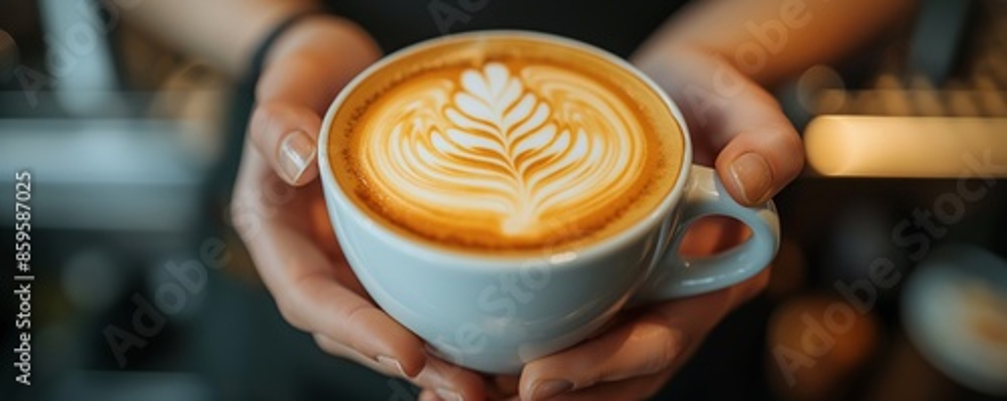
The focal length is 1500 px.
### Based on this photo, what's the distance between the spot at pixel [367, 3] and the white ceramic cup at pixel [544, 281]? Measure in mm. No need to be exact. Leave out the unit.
249

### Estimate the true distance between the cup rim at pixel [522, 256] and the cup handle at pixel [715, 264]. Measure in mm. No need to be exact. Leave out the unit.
83

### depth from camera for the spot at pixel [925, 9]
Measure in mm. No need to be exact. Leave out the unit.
639

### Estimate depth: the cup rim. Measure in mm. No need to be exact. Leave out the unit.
408

